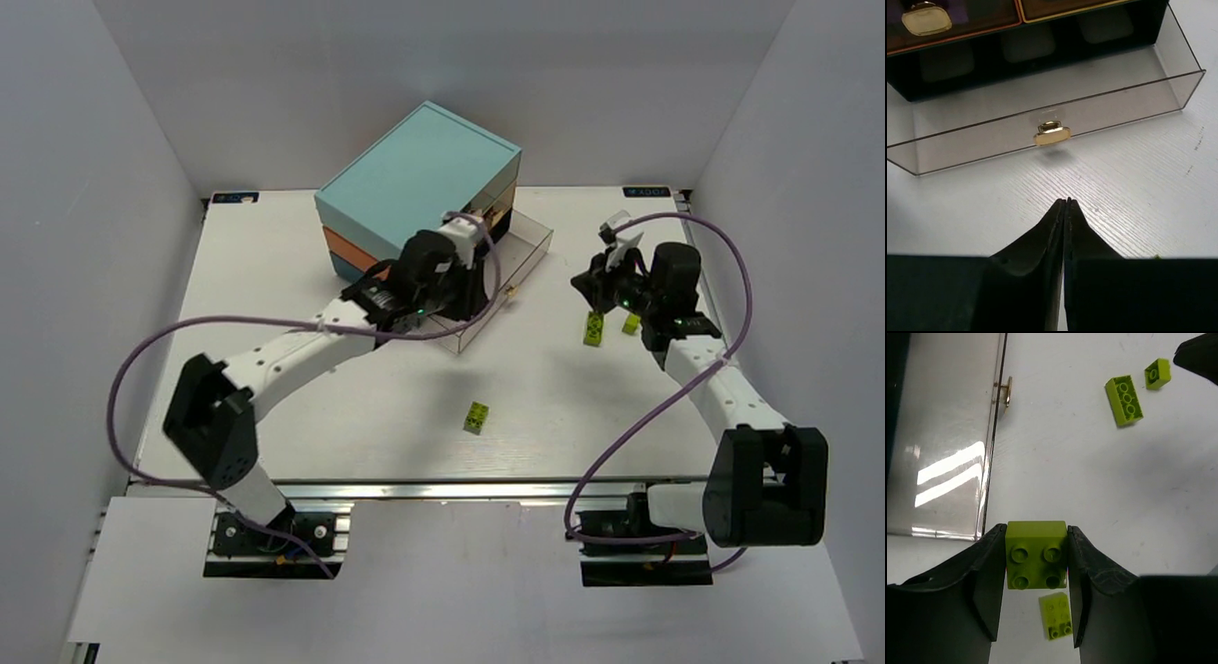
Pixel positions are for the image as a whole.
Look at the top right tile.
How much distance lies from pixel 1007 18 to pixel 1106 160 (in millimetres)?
180

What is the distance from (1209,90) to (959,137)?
30.1cm

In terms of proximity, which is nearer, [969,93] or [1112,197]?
[1112,197]

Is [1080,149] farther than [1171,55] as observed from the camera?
No

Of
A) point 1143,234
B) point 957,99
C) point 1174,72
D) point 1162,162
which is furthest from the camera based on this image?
point 957,99

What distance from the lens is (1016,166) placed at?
35.1cm

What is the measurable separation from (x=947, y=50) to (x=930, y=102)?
74mm

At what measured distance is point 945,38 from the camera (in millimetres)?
309

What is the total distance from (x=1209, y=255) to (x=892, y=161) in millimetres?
335

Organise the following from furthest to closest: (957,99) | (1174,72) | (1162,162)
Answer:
(957,99) → (1174,72) → (1162,162)

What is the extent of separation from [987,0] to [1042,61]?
121mm

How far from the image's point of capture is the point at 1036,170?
0.35 meters

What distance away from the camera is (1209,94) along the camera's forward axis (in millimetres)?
358

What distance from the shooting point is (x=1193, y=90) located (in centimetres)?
31.3

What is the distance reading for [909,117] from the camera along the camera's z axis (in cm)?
39.1

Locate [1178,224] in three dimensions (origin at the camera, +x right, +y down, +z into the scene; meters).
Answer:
(0.134, 0.063, 0.306)

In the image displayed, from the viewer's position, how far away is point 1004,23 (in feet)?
1.02

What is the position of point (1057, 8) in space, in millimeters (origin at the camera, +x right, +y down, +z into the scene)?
(5, -159, 306)

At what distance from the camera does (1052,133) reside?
30.5 cm

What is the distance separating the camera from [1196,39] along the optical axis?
390 millimetres

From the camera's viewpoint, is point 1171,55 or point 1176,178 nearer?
point 1176,178

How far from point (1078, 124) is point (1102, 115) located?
2.8cm

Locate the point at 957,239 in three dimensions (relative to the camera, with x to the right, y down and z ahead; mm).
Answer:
(-101, 79, 327)
